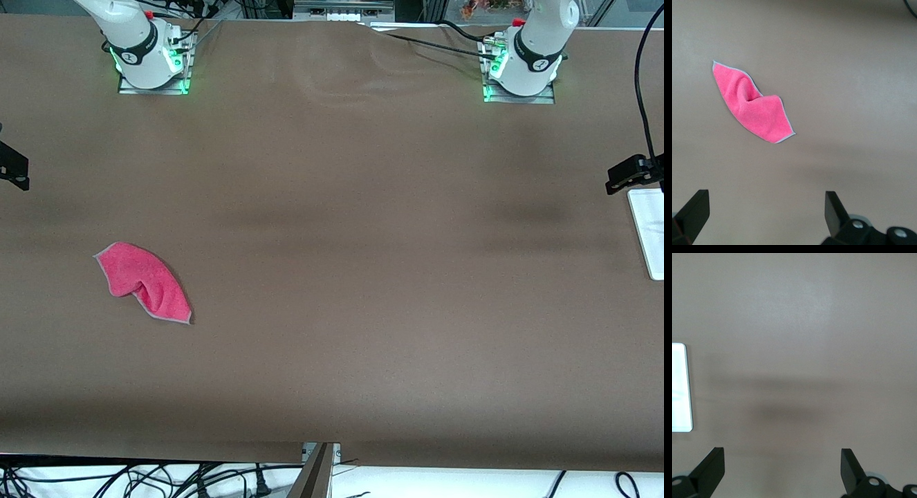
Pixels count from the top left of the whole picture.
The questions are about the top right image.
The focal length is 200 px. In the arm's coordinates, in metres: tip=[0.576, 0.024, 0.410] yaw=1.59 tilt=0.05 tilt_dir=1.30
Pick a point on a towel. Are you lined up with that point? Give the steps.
Towel: at (752, 103)
Spot straight below the gripper: (770, 126)
Gap right in the image ~ -0.046 m
Gap up in the image ~ 0.064 m
Image right, in the arm's axes = (cos(yaw), sin(yaw)) = (cos(1.59), sin(1.59)) = (-0.019, 1.000)
Image up, in the arm's axes = (-sin(yaw), cos(yaw)) = (-1.000, -0.019)
Move = gap right * image right + gap up * image up = -0.046 * (-0.019, 1.000) + 0.064 * (-1.000, -0.019) = (-0.063, -0.047) m
Target = tip + move = (0.576, 0.024) + (-0.063, -0.047) = (0.513, -0.023) m
Distance to move = sqrt((-0.063)**2 + (-0.047)**2) = 0.079 m
Lined up (within 0.02 m)? 0.079 >= 0.02, so no
